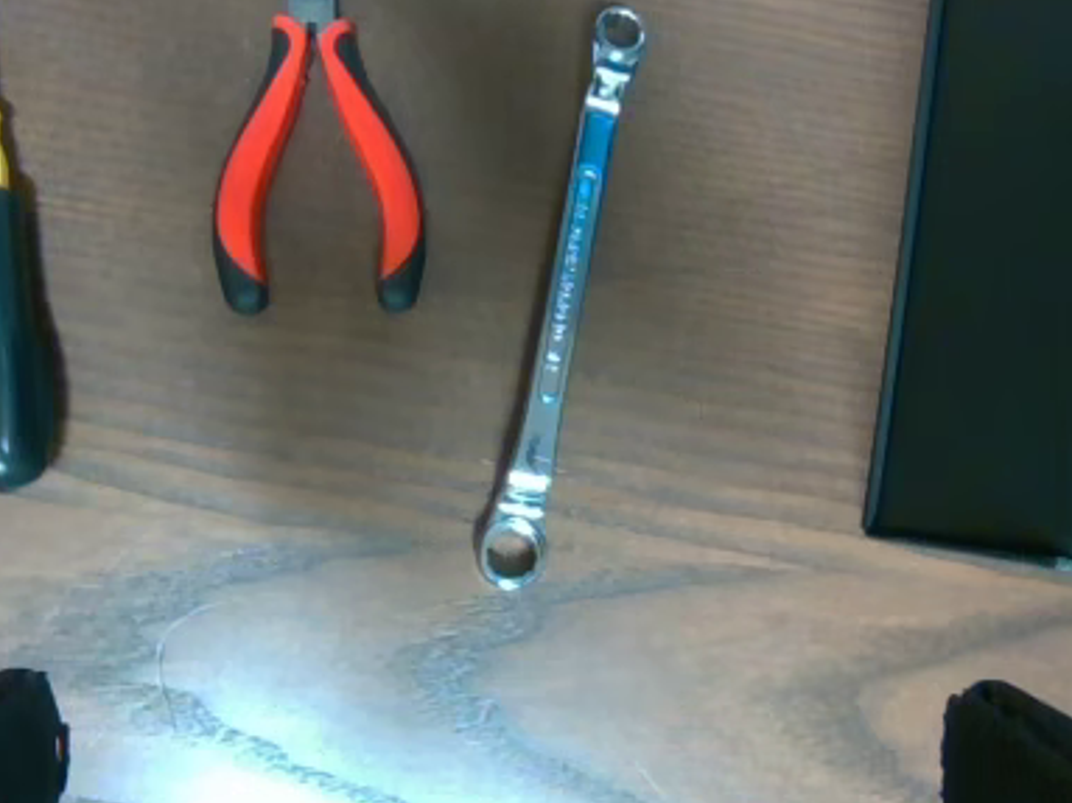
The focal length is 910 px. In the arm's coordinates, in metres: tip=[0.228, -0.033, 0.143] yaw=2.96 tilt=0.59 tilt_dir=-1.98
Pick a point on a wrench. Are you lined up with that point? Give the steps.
Wrench: at (510, 544)
Where the gripper would land: (419, 593)
Gap right in the image ≈ 0.024 m
Gap up in the image ≈ 0.013 m
Image right, in the arm's axes = (cos(yaw), sin(yaw)) = (cos(2.96), sin(2.96)) = (-0.984, 0.181)
Image up, in the arm's axes = (-sin(yaw), cos(yaw)) = (-0.181, -0.984)
Move = gap right * image right + gap up * image up = 0.024 * (-0.984, 0.181) + 0.013 * (-0.181, -0.984) = (-0.026, -0.008) m
New position = tip + move = (0.228, -0.033) + (-0.026, -0.008) = (0.202, -0.041) m
Length of the move = sqrt((-0.026)^2 + (-0.008)^2) = 0.027 m
Lined up (within 0.02 m)? 0.027 >= 0.02, so no
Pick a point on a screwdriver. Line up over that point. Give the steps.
Screwdriver: at (1, 379)
Where the gripper would land: (419, 593)
Gap right in the image ≈ -0.103 m
Gap up in the image ≈ 0.052 m
Image right, in the arm's axes = (cos(yaw), sin(yaw)) = (cos(2.96), sin(2.96)) = (-0.984, 0.181)
Image up, in the arm's axes = (-sin(yaw), cos(yaw)) = (-0.181, -0.984)
Move = gap right * image right + gap up * image up = -0.103 * (-0.984, 0.181) + 0.052 * (-0.181, -0.984) = (0.092, -0.070) m
New position = tip + move = (0.228, -0.033) + (0.092, -0.070) = (0.320, -0.103) m
Length of the move = sqrt(0.092^2 + (-0.070)^2) = 0.116 m
Lined up already (within 0.02 m)? 0.116 >= 0.02, so no
